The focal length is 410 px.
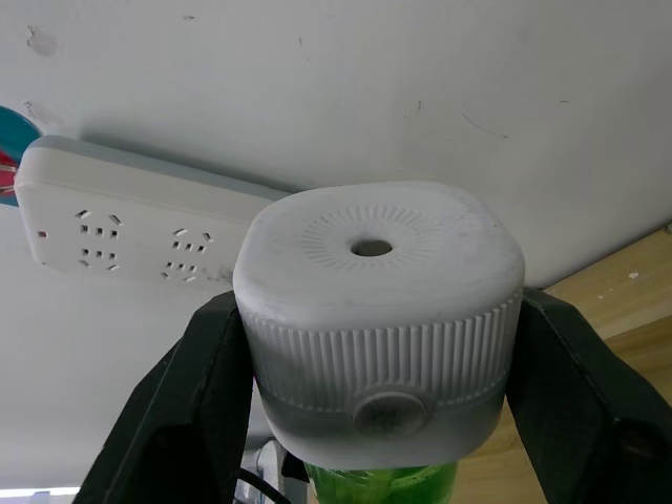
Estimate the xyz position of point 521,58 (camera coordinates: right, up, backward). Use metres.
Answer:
(0.077, 0.081, -0.166)

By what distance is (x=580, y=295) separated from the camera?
1.063ft

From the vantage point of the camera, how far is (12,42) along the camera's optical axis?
0.477 ft

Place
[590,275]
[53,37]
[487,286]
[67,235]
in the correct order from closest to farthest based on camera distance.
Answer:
[487,286]
[53,37]
[67,235]
[590,275]

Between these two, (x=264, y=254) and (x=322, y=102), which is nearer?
(x=264, y=254)

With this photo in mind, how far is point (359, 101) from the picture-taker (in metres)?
0.178

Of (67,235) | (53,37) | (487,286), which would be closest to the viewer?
(487,286)

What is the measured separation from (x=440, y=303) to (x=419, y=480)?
49 mm

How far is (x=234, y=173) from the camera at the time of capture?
0.212 meters

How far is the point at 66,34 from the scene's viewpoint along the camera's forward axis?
0.144 m

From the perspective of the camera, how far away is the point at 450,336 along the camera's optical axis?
2.62 inches

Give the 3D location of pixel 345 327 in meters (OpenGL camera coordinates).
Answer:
(0.002, -0.012, -0.065)

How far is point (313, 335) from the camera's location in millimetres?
67

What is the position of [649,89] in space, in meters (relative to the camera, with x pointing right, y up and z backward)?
(0.145, 0.076, -0.184)

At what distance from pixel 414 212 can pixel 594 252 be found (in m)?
0.291

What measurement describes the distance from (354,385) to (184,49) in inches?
5.63

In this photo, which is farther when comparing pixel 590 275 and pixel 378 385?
pixel 590 275

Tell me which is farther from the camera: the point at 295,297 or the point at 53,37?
the point at 53,37

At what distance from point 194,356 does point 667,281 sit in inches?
12.55

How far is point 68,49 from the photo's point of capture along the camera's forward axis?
0.489 feet

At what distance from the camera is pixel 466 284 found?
68 mm
